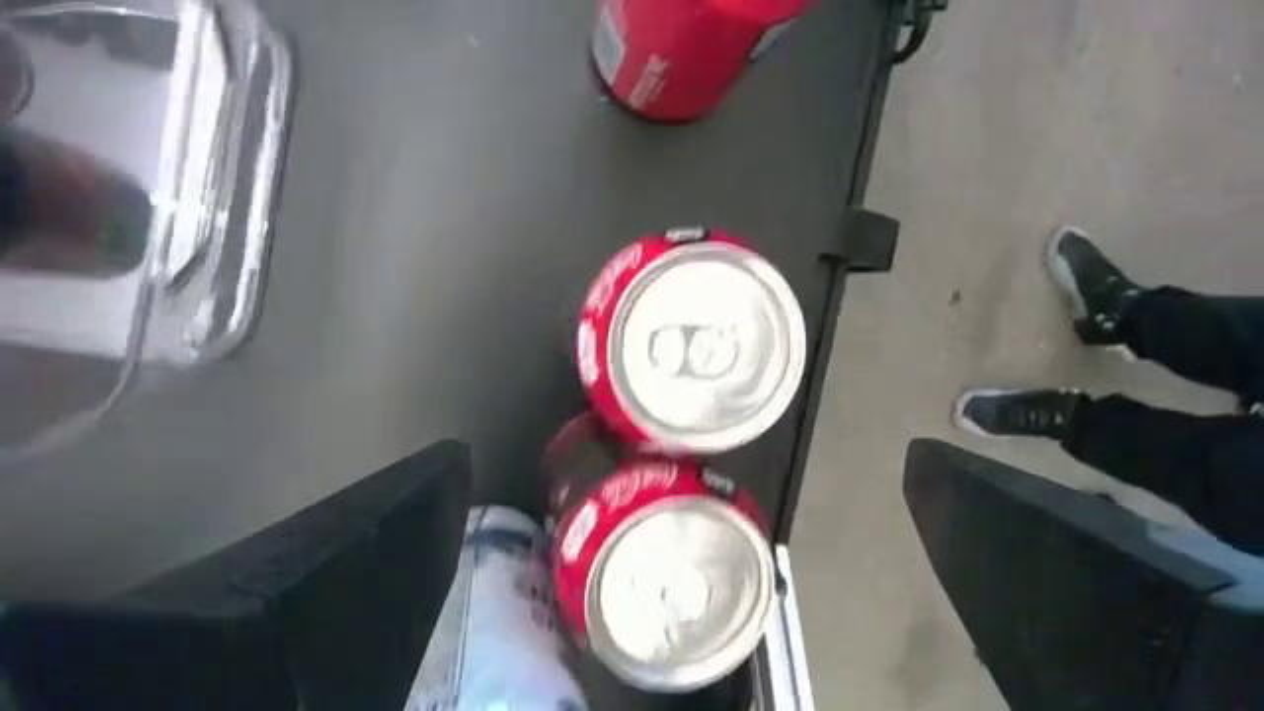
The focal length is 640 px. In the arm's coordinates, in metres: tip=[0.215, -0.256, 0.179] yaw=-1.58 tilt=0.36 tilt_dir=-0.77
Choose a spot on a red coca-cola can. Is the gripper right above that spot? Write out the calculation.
Red coca-cola can: pixel (692, 336)
Spot straight below the gripper: (616, 411)
Offset right in the picture ~ 0.019 m
Offset up in the picture ~ 0.020 m
Picture right, in the arm's axes = (cos(yaw), sin(yaw)) = (cos(-1.58), sin(-1.58)) = (-0.009, -1.000)
Picture up, in the arm's axes = (-sin(yaw), cos(yaw)) = (1.000, -0.009)
Move = offset right * picture right + offset up * picture up = 0.019 * (-0.009, -1.000) + 0.020 * (1.000, -0.009) = (0.020, -0.019) m
Target = tip + move = (0.215, -0.256) + (0.020, -0.019) = (0.235, -0.275) m
Length of the move = sqrt(0.020**2 + (-0.019)**2) = 0.028 m
Lined up (within 0.02 m)? 0.028 >= 0.02, so no
